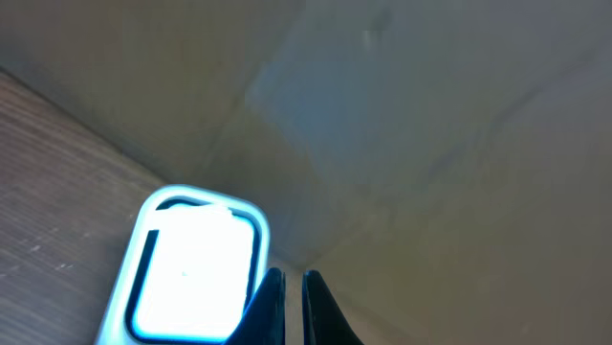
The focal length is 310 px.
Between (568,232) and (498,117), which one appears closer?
(498,117)

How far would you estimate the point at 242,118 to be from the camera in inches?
9.67

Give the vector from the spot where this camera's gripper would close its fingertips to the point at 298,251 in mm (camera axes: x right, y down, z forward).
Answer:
(-4, 46, 217)

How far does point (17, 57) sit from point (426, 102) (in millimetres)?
357

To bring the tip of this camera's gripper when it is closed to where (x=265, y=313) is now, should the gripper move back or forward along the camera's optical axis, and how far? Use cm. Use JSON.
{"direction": "back", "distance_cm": 2.9}

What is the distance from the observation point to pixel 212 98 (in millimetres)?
244

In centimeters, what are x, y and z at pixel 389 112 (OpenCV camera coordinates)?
(5.9, -3.9, 20.9)

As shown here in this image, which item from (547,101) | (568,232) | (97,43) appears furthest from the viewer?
(97,43)

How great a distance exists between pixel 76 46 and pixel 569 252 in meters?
0.423

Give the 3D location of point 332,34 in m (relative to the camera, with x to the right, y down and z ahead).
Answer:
(0.018, -0.085, 0.193)

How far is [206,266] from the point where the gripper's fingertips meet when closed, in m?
0.117

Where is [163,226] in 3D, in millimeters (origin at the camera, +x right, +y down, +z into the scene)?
(-85, 34, 186)

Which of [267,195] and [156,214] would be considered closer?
[156,214]

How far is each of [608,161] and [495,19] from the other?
0.114 metres

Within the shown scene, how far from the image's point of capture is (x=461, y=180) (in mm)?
221

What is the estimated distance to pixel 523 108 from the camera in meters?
0.184

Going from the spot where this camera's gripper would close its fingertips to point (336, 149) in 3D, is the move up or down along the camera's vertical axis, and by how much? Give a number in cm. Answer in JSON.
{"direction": "up", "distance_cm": 5.1}

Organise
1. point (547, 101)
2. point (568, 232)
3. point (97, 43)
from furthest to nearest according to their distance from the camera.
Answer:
point (97, 43), point (568, 232), point (547, 101)

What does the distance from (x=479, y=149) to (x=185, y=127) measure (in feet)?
0.753

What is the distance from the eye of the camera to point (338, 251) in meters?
0.296

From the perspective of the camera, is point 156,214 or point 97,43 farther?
point 97,43

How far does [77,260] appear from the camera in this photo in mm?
224

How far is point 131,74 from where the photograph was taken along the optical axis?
0.835 ft

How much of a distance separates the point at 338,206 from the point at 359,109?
0.090m

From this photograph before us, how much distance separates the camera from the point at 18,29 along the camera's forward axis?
26.7 cm

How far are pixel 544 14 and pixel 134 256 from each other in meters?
0.255

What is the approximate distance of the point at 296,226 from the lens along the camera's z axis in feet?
0.965
